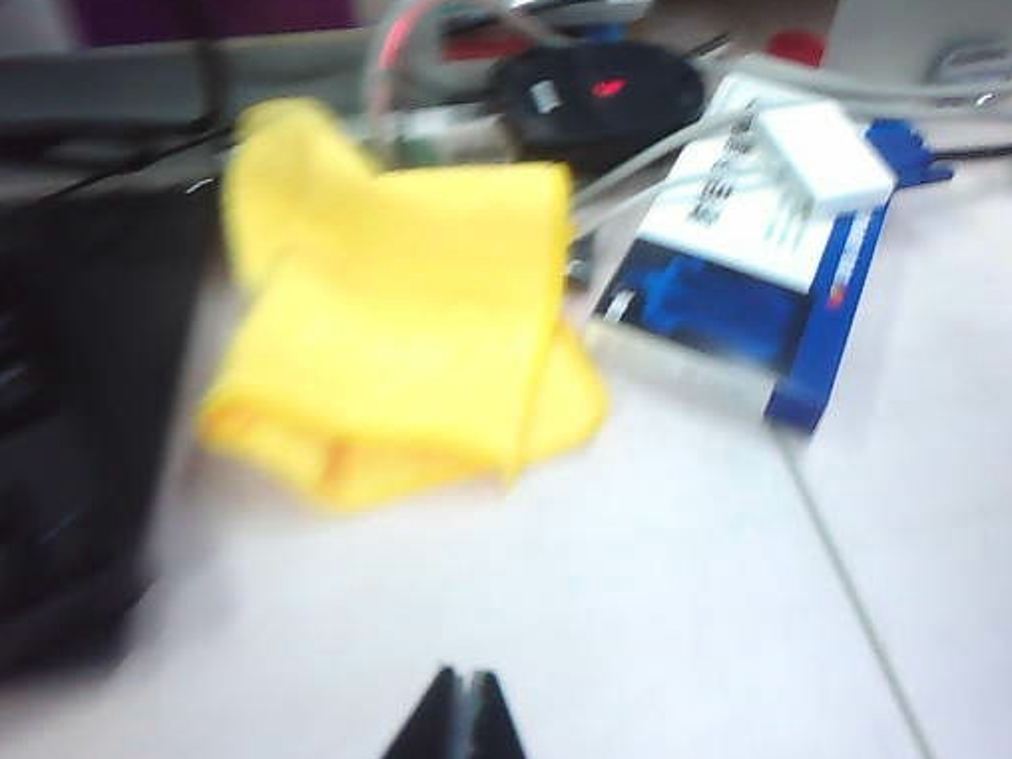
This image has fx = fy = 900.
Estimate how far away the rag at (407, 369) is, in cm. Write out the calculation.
Real size ~ 12.1 cm
Opposite edges: (395, 500), (428, 167)
Size in pixels = sqrt((428 - 395)**2 + (500 - 167)**2) = 335 px
Depth = focal length * real size / size in pixels = 900 * 12.1 / 335 = 32.5 cm
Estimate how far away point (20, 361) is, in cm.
29.1
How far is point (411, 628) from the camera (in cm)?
29.1
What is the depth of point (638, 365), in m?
0.362
